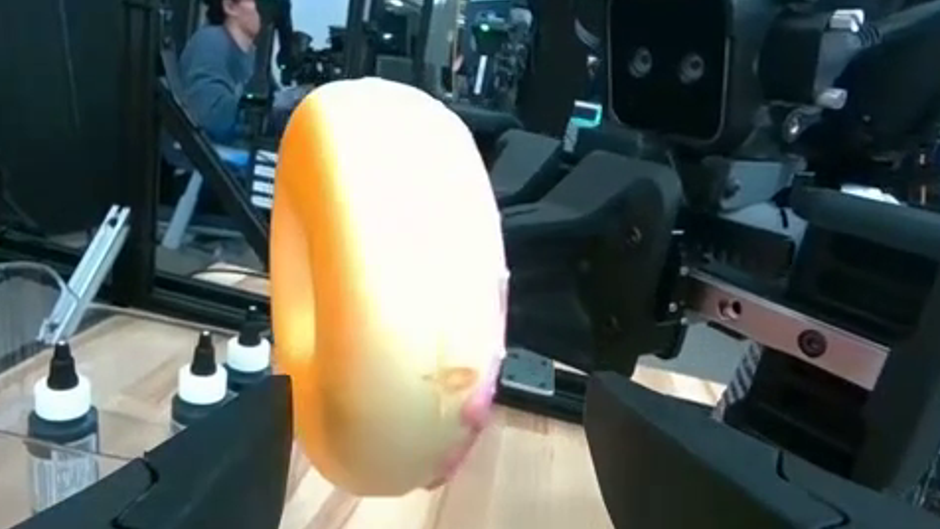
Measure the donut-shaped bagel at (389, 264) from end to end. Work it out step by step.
Physical size ≈ 7.4 cm
Edge pixels: (389, 81), (389, 494)
Size in pixels = 494 - 81 = 413 px
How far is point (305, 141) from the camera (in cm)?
11.5
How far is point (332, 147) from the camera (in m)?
0.108
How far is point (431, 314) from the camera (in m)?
0.099
